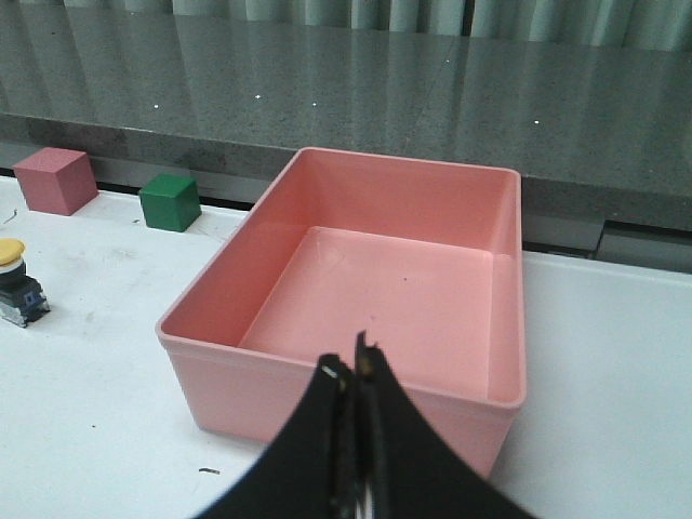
(1) Verify: point (609,234) has smaller depth from the camera than point (514,465). Answer in JSON.
Solution: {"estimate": false}
(2) Given point (648,382) and point (563,185), return the one closer to the camera. Answer in JSON.
Solution: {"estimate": "point (648,382)"}
(3) How far back from the lens is point (354,127) (cm)? Roughly is fine. Answer in JSON.
Solution: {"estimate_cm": 68}
